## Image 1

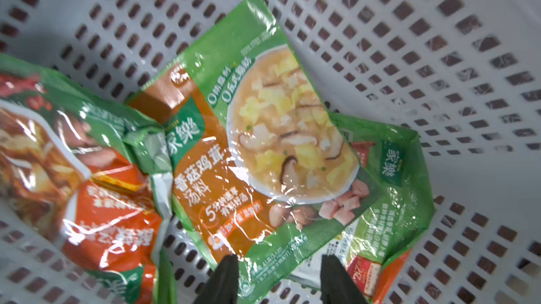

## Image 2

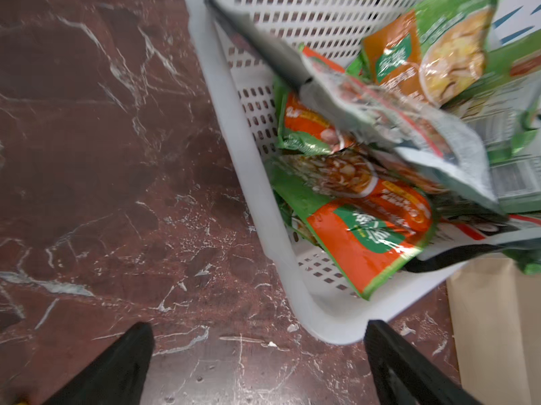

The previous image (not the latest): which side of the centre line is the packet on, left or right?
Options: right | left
left
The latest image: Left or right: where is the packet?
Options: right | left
right
